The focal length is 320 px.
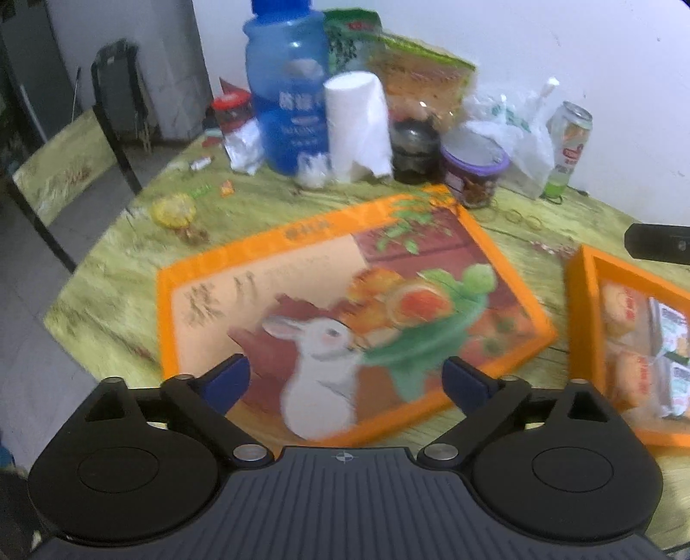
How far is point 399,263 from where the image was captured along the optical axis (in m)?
0.393

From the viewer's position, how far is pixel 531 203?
0.464 metres

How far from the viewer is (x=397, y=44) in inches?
16.12

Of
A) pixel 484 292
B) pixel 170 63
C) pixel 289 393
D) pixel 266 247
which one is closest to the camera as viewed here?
pixel 289 393

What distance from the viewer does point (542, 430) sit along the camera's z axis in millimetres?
62

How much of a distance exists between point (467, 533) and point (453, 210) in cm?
44.4

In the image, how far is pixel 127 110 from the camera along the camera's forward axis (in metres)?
2.091

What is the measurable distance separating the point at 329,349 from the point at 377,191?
10.52 inches

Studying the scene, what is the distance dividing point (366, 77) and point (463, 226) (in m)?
0.264

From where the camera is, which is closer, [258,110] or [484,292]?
[484,292]

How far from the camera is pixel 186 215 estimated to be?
0.485m

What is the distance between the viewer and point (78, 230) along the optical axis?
5.456 feet

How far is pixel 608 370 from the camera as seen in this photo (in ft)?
0.885

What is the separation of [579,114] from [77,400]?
1.715 m

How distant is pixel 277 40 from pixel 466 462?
0.476 metres

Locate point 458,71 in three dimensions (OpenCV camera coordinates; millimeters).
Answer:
(178, -339, 411)

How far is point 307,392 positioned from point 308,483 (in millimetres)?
270

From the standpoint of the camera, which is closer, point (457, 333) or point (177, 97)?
point (457, 333)

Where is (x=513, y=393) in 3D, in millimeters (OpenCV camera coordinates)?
(50, 32, 84)

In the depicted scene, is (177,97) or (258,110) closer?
(258,110)

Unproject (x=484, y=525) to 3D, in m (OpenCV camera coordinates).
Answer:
(0.023, 0.040, 0.039)

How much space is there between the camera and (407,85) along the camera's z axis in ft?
1.563

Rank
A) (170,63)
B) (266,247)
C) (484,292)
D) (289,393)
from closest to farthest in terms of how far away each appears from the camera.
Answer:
(289,393), (484,292), (266,247), (170,63)
